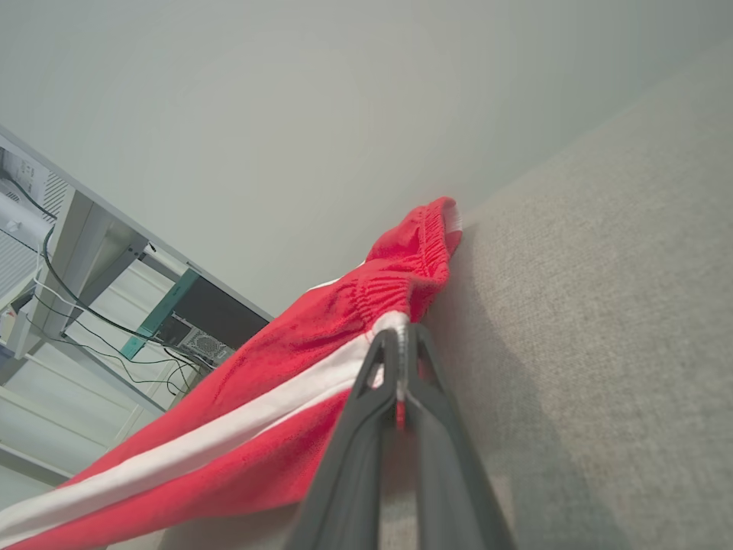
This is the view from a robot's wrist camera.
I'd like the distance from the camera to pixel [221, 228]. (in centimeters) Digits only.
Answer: 70.8
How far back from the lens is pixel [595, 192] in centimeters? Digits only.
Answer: 18.0
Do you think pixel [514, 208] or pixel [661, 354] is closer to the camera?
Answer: pixel [661, 354]
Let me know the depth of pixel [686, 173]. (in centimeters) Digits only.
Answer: 14.2
